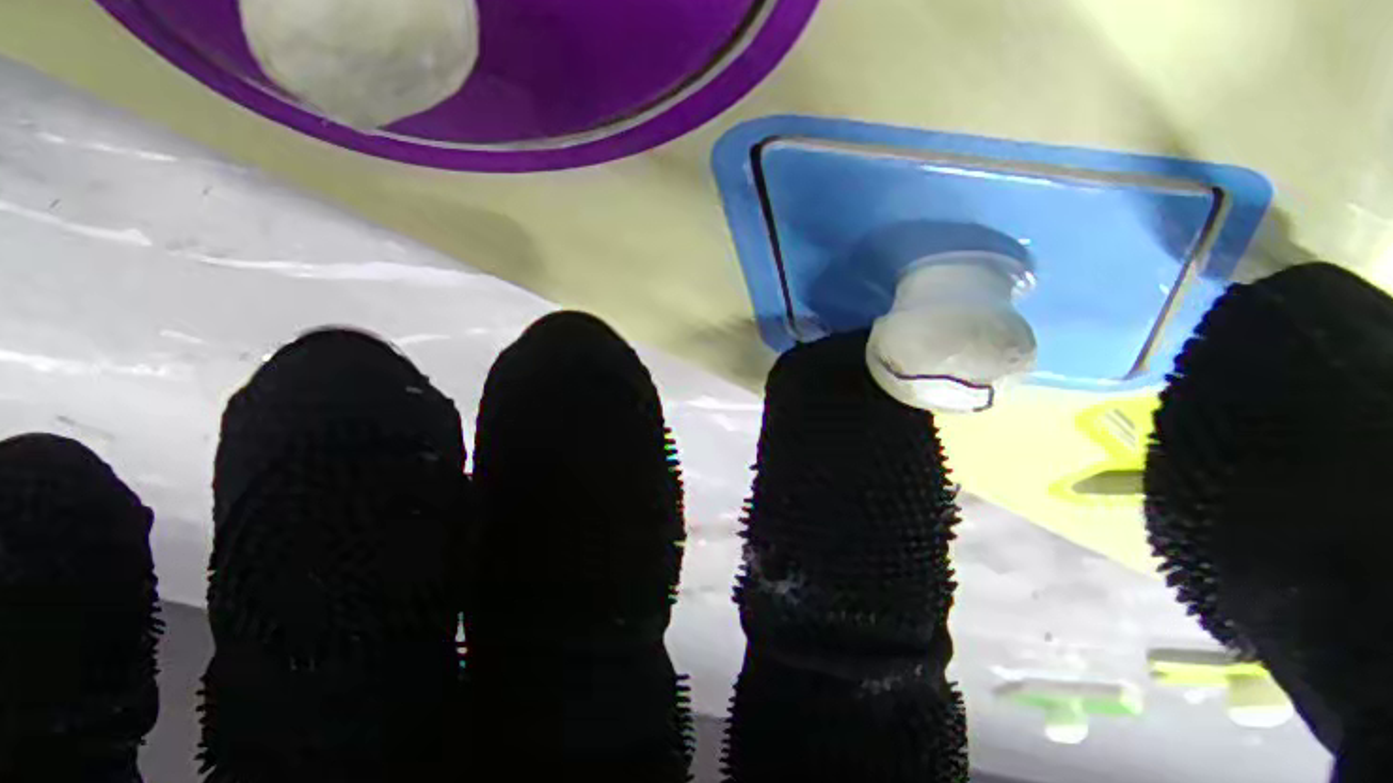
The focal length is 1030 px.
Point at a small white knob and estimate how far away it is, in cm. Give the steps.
Position in the image: (951, 347)
Edges: (872, 332), (1032, 332)
Span in the image = 1032 - 872 = 160 px
Actual span ≈ 1.3 cm
Depth = focal length × actual span / span in the image = 1030 × 1.3 / 160 = 8.4 cm
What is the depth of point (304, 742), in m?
0.08
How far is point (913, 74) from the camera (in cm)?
7.0
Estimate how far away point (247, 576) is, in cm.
7.6
